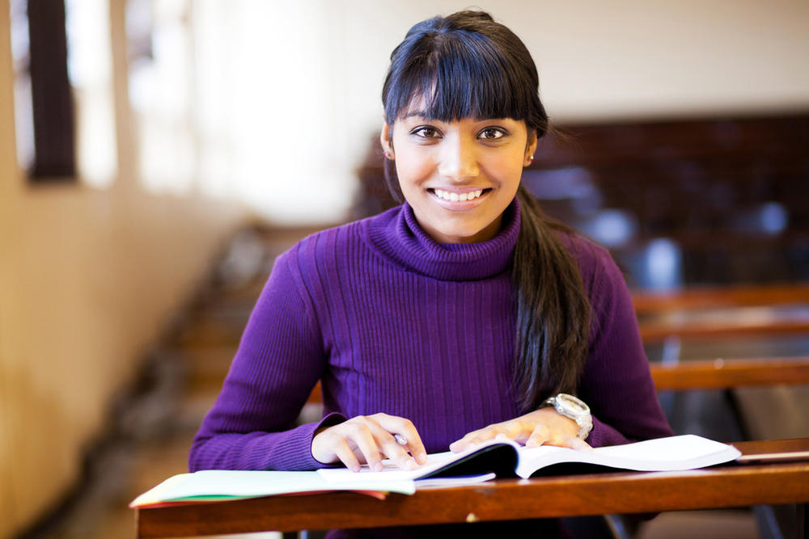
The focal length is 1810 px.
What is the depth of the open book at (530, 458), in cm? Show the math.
Edge pixels: (317, 471), (743, 455)
Actual size ≈ 34.2 cm
Size in pixels = √((743 - 317)² + (471 - 455)²) = 426 px
Distance from the camera = focal length · actual size / size in pixels = 1810 · 34.2 / 426 = 145.3 cm
